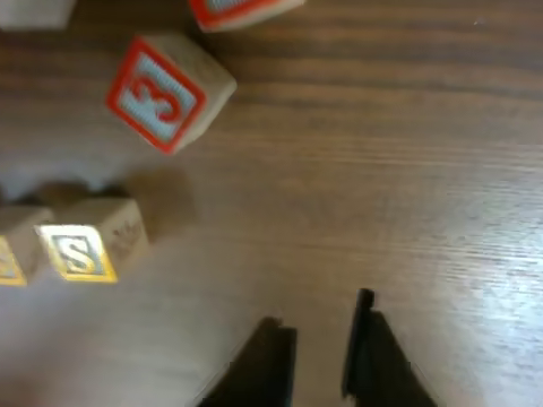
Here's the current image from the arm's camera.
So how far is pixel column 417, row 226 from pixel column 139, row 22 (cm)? 14.4
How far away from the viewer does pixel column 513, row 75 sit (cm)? 12.3
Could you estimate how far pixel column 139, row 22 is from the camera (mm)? 150
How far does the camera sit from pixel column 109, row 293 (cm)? 22.8
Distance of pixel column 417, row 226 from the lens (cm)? 15.8
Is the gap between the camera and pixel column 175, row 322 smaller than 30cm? Yep
